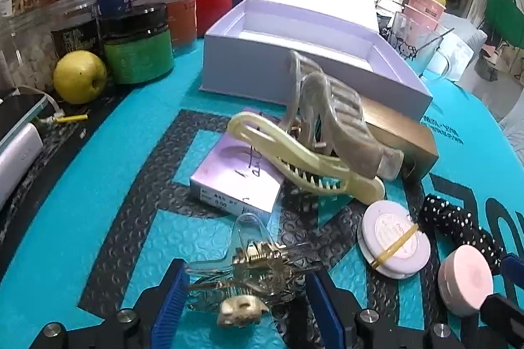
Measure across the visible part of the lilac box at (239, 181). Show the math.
Actual size ~ 5.0 cm
Edges: (203, 160), (275, 202)
Size in the image = sqrt((275 - 203)**2 + (202 - 160)**2) = 83 px
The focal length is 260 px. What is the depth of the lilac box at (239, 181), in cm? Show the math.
Distance from the camera = focal length * actual size / size in the image = 260 * 5.0 / 83 = 15.7 cm
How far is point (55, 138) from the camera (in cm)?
18.4
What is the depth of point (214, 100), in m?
0.224
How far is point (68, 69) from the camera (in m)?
0.178
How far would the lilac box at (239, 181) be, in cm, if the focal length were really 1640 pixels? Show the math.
Distance from the camera = focal length * actual size / size in the image = 1640 * 5.0 / 83 = 98.8 cm
